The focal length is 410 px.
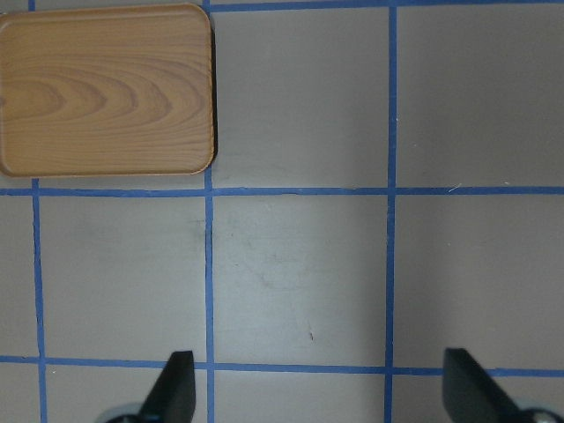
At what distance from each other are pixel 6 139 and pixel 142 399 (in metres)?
0.40

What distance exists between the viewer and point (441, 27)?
51.4 cm

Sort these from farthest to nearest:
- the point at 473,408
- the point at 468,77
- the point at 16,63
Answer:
the point at 16,63, the point at 468,77, the point at 473,408

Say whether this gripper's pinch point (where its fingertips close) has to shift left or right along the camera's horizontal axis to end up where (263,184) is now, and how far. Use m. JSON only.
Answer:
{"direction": "left", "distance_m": 0.042}

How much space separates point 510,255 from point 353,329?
8.79 inches

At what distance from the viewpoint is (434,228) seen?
528 mm

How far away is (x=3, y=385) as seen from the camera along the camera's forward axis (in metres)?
0.58

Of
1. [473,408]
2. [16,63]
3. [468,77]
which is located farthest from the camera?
[16,63]

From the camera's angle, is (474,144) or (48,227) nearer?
(474,144)

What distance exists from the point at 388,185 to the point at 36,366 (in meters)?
0.55

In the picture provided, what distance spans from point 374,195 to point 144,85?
0.34 meters

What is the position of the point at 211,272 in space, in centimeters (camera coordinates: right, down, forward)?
(-10.1, 8.4, 54.9)

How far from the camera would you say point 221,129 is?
21.19 inches

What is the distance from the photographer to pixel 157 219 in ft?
1.81

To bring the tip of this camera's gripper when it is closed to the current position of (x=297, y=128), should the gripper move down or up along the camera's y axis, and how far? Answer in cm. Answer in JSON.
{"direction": "up", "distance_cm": 16.6}

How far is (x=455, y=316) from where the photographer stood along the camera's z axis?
0.53 metres

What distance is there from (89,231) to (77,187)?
0.06 m

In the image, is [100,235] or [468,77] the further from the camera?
[100,235]

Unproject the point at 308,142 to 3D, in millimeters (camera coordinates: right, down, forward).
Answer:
(30, -89, 532)

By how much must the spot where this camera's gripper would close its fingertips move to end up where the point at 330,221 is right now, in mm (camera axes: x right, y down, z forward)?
(47, -44, 375)

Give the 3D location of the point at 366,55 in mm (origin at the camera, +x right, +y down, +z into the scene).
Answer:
(103, -198, 522)

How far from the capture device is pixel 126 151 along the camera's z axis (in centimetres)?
54.5

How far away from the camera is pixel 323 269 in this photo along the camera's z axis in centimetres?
53.9

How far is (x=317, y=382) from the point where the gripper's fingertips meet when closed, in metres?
0.42

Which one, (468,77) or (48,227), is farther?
(48,227)

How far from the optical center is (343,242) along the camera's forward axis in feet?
1.76

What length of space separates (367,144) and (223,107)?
0.20m
